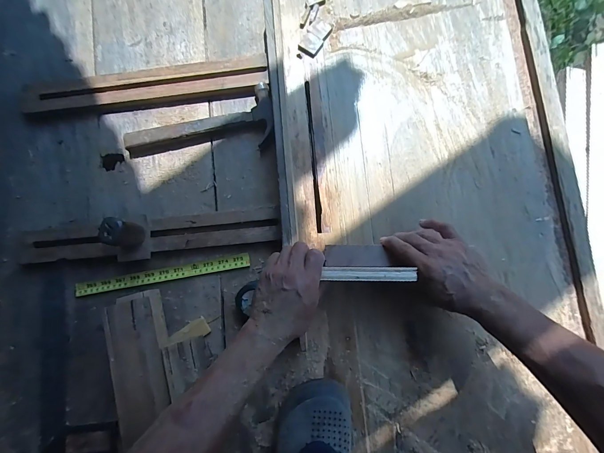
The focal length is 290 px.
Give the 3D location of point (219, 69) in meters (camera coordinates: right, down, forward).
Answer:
(-0.148, -0.283, 0.530)

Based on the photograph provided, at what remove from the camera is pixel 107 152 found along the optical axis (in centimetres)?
54.5

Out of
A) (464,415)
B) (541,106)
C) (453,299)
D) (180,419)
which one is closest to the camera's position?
(180,419)

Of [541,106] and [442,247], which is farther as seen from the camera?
[541,106]

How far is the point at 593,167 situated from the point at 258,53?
0.821 metres

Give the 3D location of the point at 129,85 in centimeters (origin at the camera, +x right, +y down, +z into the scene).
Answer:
(-31.9, -26.0, 54.4)

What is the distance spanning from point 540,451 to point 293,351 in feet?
1.254

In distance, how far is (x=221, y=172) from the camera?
1.711 ft

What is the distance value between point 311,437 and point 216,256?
303 mm

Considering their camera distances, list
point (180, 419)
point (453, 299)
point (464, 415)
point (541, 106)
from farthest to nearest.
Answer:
point (541, 106) → point (464, 415) → point (453, 299) → point (180, 419)

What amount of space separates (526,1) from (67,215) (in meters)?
0.924

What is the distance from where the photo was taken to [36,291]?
1.677 ft

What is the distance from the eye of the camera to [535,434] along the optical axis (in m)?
0.429

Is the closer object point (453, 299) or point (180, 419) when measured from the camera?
point (180, 419)

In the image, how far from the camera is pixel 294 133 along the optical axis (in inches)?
20.55

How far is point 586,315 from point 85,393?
81.3 centimetres

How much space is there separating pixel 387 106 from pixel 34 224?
66.8 centimetres

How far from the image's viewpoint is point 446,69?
0.524m

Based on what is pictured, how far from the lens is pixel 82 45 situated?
0.573 m

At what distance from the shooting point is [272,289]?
1.200ft

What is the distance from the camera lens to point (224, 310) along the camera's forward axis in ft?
1.604

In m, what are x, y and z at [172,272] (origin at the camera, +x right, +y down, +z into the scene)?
(-0.221, 0.078, 0.503)
